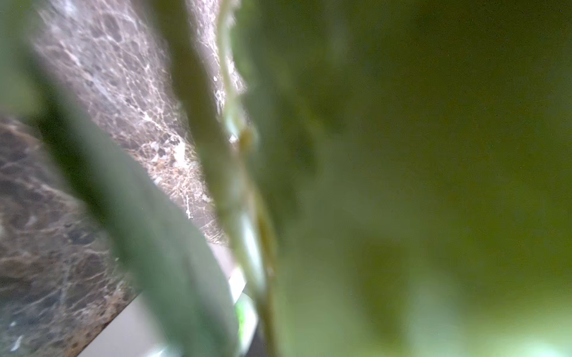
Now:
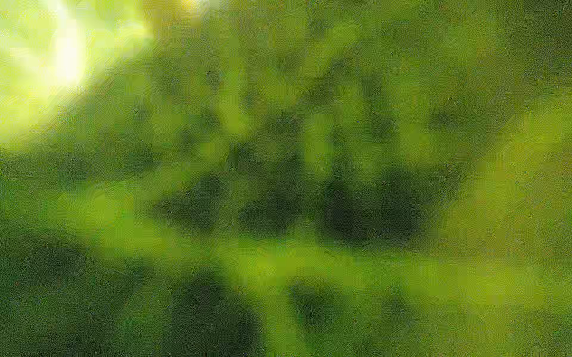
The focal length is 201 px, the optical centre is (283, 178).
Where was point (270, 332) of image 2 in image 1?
moved
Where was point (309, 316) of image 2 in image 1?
moved
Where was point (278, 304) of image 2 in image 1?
moved
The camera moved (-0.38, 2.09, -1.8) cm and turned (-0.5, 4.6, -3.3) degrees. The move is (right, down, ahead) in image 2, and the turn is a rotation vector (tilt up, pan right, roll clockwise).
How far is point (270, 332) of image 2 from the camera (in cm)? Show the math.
In image 1: it moved, so can't triangulate
Depth ≈ 1.1 cm
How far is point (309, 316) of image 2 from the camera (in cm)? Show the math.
In image 1: it moved, so can't triangulate
Depth ≈ 1.1 cm
